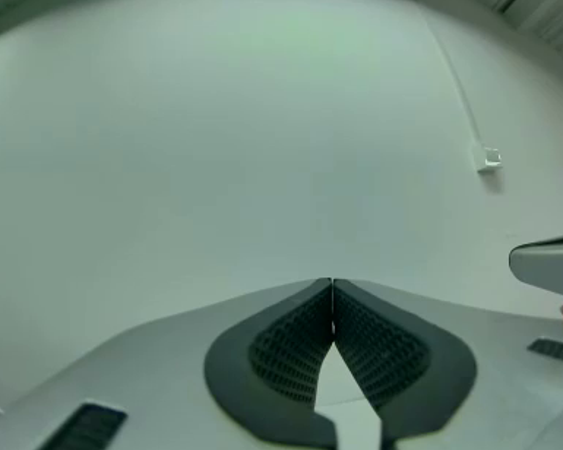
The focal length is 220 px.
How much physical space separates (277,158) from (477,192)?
60.6 centimetres

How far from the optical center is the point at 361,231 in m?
0.489

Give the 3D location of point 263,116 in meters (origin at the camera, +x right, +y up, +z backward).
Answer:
(-0.052, 0.267, -0.512)

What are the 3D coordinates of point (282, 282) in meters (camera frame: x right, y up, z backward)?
(0.001, -0.122, -0.478)

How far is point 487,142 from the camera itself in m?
0.516

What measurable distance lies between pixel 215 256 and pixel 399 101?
25.56 inches

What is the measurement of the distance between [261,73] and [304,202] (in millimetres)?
381

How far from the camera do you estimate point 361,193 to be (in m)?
0.497

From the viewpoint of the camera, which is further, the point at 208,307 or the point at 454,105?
the point at 454,105

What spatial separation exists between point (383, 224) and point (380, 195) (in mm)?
73

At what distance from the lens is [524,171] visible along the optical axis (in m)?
0.510

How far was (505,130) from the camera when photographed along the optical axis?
523 millimetres

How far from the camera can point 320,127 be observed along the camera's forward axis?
511 millimetres

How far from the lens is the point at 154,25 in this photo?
0.542 m

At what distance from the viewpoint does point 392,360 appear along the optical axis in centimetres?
7.1

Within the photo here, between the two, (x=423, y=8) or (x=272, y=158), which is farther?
(x=423, y=8)

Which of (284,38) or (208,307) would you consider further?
(284,38)

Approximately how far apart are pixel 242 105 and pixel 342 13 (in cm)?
56.4

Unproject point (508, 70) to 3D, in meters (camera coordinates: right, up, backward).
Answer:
(1.135, 0.738, -0.558)

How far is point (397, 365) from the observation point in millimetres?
68

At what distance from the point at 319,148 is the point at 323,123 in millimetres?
74
